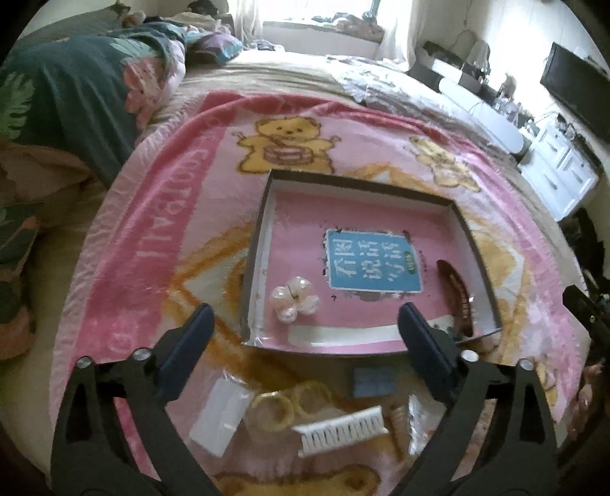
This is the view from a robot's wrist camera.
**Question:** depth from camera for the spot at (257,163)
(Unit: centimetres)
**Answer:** I'd say 36.4 cm.

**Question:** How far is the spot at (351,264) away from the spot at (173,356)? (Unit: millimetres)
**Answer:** It comes to 225 mm.

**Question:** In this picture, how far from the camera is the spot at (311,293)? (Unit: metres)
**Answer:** About 0.243 m.

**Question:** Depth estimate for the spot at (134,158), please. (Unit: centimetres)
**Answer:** Its depth is about 28.8 cm.

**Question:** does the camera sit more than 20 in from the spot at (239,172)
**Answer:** nope

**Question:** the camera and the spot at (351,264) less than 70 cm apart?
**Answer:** yep

